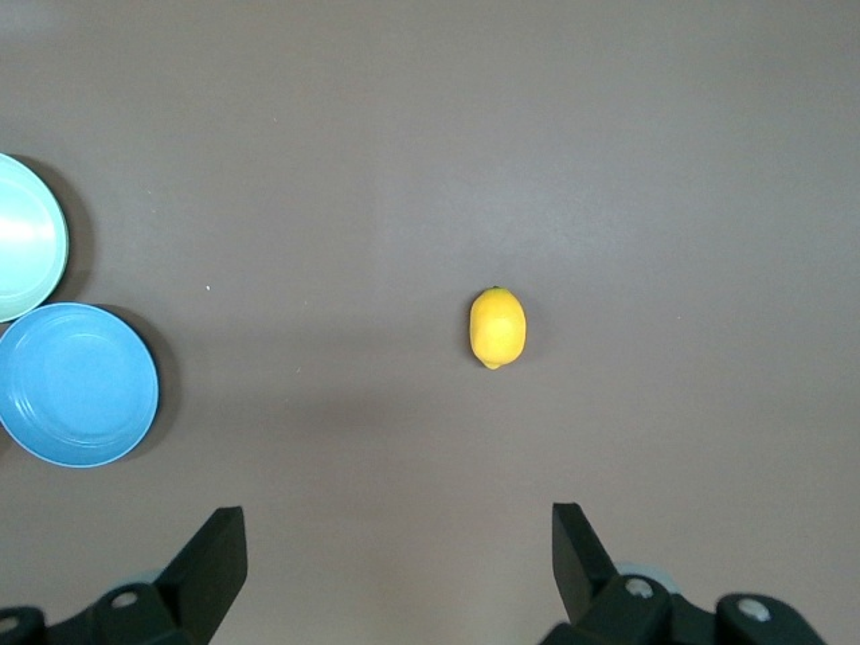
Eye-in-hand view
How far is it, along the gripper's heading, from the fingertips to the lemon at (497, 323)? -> About 40.0 centimeters
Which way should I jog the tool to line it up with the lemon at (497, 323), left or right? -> Right
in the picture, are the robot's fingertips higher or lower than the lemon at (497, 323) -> Lower
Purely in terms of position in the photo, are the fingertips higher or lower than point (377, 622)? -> Higher
